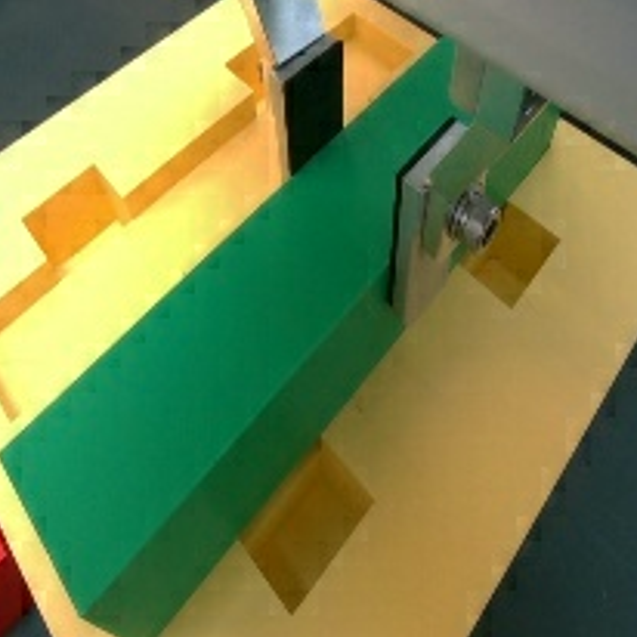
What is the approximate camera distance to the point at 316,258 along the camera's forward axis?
0.13 metres

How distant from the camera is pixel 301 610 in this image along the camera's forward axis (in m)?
0.12

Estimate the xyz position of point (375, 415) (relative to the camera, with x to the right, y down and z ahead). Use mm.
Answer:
(18, 23, 147)

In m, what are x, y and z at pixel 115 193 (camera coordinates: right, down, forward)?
(-0.083, -0.039, 0.202)

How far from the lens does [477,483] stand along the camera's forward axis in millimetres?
135

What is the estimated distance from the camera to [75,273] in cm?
19.3

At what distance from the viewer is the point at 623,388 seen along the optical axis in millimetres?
206

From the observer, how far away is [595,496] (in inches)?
7.32

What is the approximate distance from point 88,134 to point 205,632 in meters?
0.17

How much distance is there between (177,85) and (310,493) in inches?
6.09

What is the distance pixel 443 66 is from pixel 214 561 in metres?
0.14

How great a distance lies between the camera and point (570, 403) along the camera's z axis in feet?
0.47

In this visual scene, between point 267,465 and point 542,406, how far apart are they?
0.09 metres

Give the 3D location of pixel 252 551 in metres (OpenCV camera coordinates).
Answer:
(-0.020, 0.054, 0.147)

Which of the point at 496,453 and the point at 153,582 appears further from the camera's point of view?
the point at 496,453

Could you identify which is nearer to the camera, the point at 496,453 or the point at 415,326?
the point at 496,453

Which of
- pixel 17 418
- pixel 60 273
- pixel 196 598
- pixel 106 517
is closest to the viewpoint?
pixel 106 517

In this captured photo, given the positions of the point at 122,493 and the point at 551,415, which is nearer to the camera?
the point at 122,493

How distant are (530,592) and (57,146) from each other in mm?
235

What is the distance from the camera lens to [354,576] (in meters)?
0.13

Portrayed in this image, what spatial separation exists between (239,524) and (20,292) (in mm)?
115

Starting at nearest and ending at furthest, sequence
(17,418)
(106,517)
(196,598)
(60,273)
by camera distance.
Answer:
(106,517), (196,598), (17,418), (60,273)

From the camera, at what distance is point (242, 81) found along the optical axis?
0.743 feet
